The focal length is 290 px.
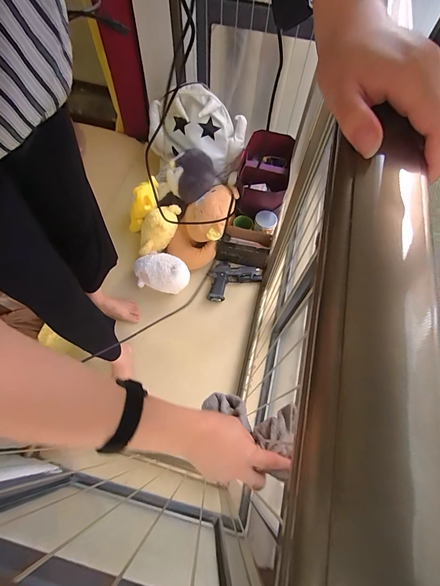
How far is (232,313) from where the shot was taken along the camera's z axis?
1108mm

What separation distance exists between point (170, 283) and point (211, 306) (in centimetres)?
17.8

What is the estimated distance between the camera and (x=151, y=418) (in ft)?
1.05

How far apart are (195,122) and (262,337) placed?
2.810ft

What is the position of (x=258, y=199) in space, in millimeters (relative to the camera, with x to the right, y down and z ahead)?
(150, -361, 1132)

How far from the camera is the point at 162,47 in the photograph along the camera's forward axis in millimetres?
1090

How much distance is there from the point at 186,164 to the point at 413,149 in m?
0.99

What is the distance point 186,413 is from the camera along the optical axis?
33.8 cm

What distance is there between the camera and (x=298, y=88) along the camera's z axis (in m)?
1.12

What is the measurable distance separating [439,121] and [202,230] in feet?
3.02

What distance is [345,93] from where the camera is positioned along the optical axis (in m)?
0.19

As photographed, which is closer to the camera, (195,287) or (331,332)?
(331,332)

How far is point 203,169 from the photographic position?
1.09 metres

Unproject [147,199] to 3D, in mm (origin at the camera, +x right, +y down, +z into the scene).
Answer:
(-269, -351, 1096)

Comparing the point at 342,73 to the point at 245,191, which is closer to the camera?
the point at 342,73

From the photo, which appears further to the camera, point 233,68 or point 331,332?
point 233,68

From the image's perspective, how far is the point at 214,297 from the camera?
1.11 metres

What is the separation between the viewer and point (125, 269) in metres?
1.72

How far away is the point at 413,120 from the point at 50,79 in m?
0.33

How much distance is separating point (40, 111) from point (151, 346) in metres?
0.79

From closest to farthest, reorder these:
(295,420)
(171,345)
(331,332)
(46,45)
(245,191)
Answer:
(331,332)
(46,45)
(295,420)
(171,345)
(245,191)

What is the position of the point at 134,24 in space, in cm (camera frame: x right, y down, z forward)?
(-33.2, -104.5, 113.8)

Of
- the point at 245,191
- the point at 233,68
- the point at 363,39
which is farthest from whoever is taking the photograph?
the point at 233,68
